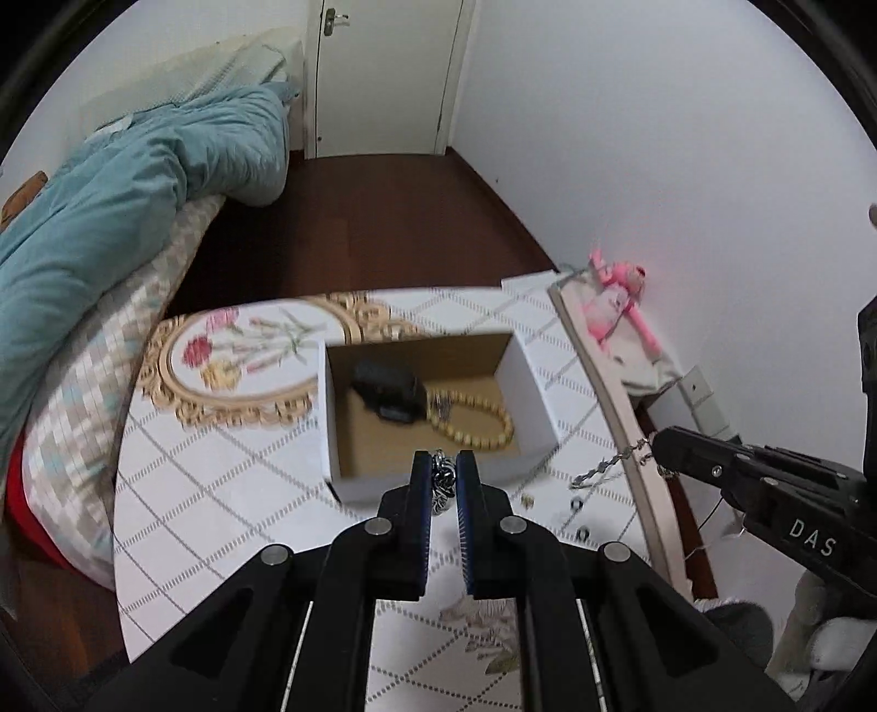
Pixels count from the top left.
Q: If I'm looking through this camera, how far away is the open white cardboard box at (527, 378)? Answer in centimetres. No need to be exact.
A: Roughly 29cm.
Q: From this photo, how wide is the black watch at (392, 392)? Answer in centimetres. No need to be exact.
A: Just about 7cm.
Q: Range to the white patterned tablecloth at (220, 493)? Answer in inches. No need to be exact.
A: Estimated at 9in.
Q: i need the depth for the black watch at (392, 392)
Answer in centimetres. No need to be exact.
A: 28cm.
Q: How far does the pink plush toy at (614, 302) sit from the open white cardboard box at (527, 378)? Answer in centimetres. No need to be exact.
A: Best guess: 62cm.
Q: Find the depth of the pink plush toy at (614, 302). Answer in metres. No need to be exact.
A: The camera is 0.76m from the pink plush toy at (614, 302).
